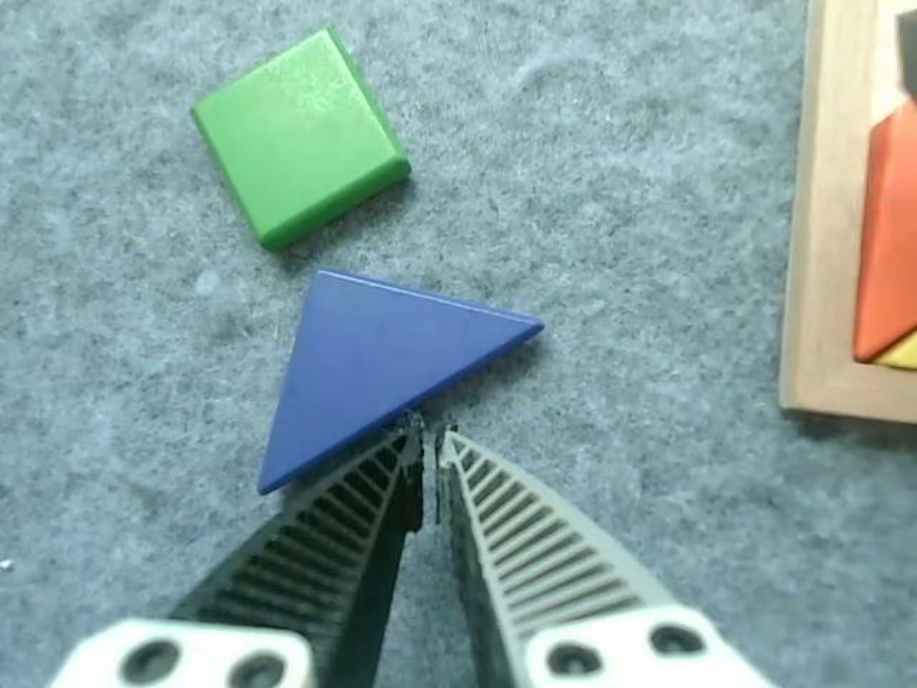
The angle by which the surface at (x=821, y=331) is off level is 1°.
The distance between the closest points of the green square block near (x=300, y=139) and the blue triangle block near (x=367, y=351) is 0.9cm.
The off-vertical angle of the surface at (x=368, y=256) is 90°.
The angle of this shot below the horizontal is 82°.
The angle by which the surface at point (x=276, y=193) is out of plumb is 89°.
